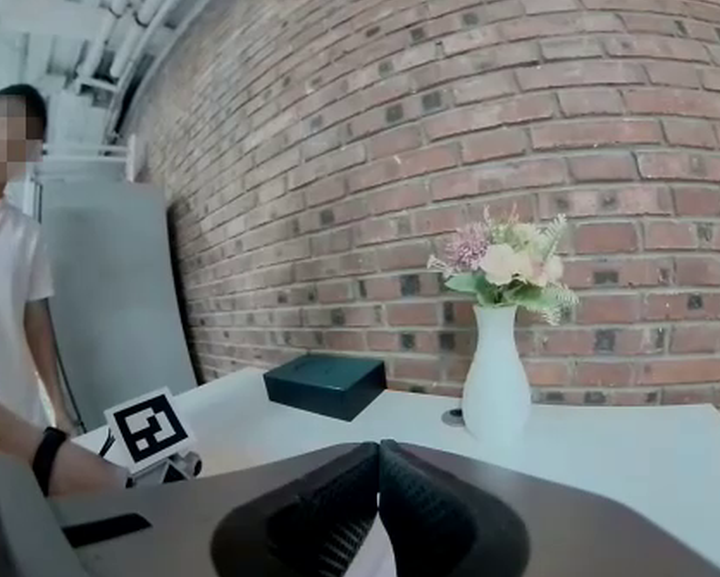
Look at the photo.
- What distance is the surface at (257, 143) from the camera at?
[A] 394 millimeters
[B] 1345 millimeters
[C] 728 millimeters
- C
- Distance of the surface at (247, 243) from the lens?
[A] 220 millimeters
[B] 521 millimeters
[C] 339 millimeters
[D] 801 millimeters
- D
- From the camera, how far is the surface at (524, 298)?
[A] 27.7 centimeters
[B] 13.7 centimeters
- A
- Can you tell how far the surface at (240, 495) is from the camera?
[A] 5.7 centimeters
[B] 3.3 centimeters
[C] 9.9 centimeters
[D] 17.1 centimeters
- A
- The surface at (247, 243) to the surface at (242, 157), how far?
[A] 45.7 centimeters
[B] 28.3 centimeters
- B
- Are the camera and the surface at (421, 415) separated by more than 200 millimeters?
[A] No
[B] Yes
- B
